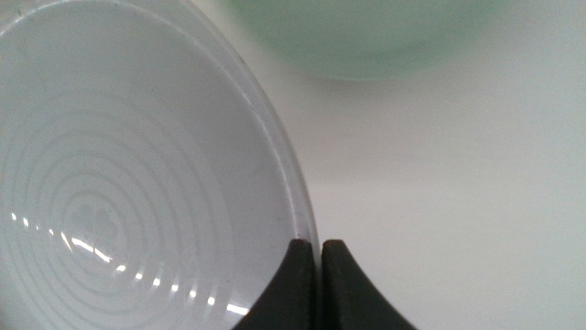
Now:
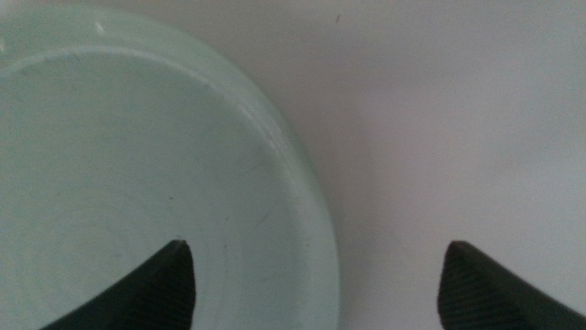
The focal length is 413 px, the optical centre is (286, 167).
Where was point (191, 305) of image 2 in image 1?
on the gripper
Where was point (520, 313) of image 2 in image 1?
on the gripper
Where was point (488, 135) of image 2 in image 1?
out of view
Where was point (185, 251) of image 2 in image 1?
on the gripper
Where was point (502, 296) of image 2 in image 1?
on the gripper
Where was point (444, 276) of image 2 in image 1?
on the gripper
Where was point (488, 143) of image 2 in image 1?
out of view
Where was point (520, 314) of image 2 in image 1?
on the gripper
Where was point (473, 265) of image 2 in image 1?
on the gripper
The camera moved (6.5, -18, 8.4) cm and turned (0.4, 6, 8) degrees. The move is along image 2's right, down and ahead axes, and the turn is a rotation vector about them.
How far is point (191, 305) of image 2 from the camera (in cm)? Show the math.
Same point in image 1: it moves with the camera, so can't triangulate
Estimated depth: about 12.0 cm
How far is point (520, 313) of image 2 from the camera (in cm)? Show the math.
Same point in image 1: it moves with the camera, so can't triangulate
Estimated depth: about 8.0 cm
